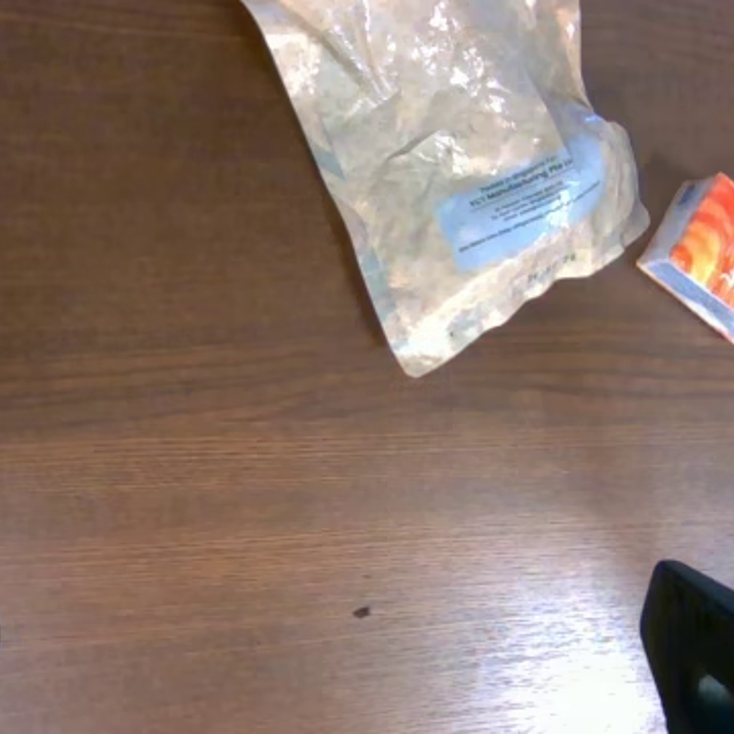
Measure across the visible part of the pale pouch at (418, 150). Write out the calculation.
Actual size ≈ 12.6 cm
Edges: (328, 189), (581, 81)
Apparent size = √((581 − 328)² + (189 − 81)²) = 275 px
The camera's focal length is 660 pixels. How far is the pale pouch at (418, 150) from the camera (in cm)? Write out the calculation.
Depth = focal length × actual size / apparent size = 660 × 12.6 / 275 = 30.2 cm
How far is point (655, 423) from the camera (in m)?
0.343
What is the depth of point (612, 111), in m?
0.327
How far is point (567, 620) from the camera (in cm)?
34.3
